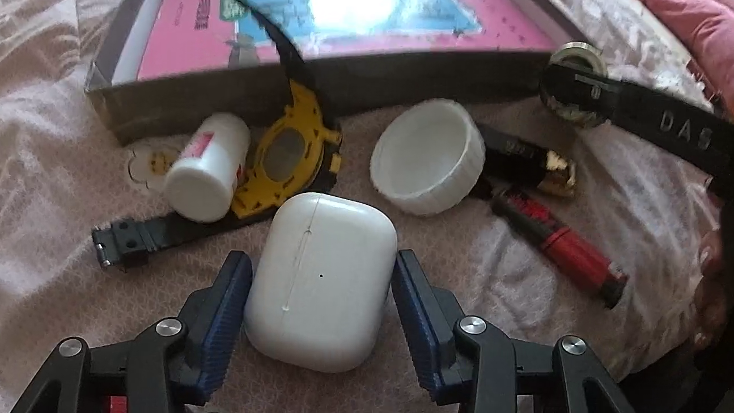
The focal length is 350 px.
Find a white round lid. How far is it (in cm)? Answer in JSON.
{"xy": [429, 163], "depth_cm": 14.0}
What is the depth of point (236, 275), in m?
0.098
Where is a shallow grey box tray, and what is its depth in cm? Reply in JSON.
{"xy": [217, 89], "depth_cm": 14.6}
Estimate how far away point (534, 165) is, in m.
0.153
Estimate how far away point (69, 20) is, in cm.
21.6
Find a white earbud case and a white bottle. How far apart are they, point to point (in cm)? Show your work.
White earbud case: at (322, 279), depth ≈ 10.1 cm
White bottle: at (206, 177), depth ≈ 12.1 cm
Difference across the image ≈ 5.1 cm
Depth difference = 12.1 - 10.1 = 2.0 cm
Straight-line distance = sqrt(difference across the image^2 + depth difference^2) = sqrt(5.1^2 + 2.0^2) = 5.5 cm
